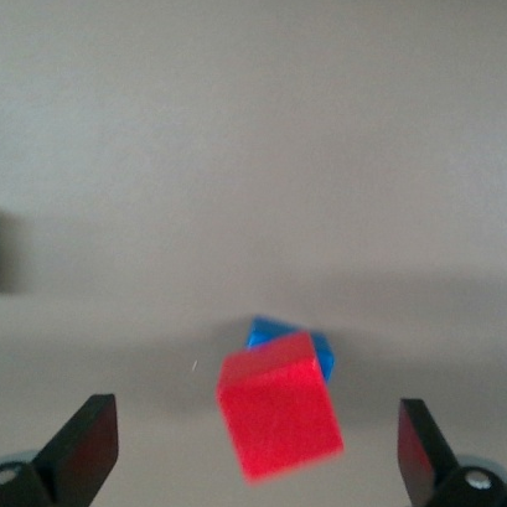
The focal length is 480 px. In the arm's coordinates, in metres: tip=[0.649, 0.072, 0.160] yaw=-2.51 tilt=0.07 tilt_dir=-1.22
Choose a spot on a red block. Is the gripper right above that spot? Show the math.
Red block: at (279, 404)
Going straight down, the gripper lands at: (271, 315)
Error right in the image ≈ 0.005 m
Error up in the image ≈ -0.020 m
Image right, in the arm's axes = (cos(yaw), sin(yaw)) = (cos(-2.51), sin(-2.51)) = (-0.807, -0.590)
Image up, in the arm's axes = (-sin(yaw), cos(yaw)) = (0.590, -0.807)
Move = error right × image right + error up × image up = 0.005 × (-0.807, -0.590) + (-0.020) × (0.590, -0.807) = (-0.016, 0.013) m
Target = tip + move = (0.649, 0.072) + (-0.016, 0.013) = (0.633, 0.085) m
Distance to move = √((-0.016)² + 0.013²) = 0.021 m
Lined up (within 0.02 m)? 0.021 ≥ 0.02, so no
